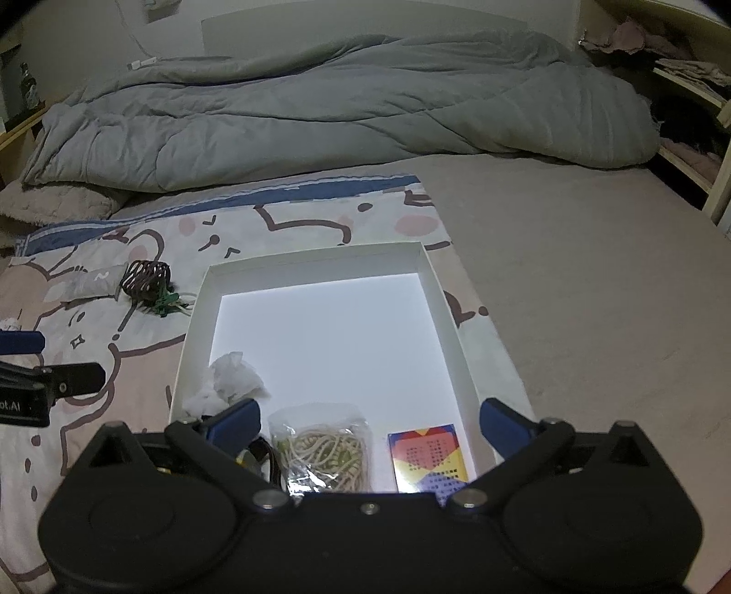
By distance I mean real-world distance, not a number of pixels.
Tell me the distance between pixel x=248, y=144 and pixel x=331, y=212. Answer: roughly 291 mm
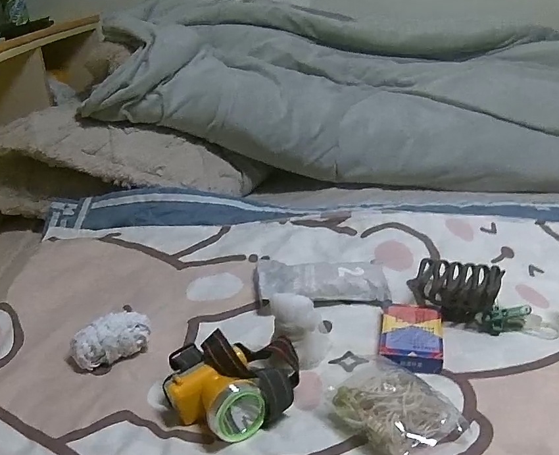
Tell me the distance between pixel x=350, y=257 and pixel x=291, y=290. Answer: roughly 100 mm
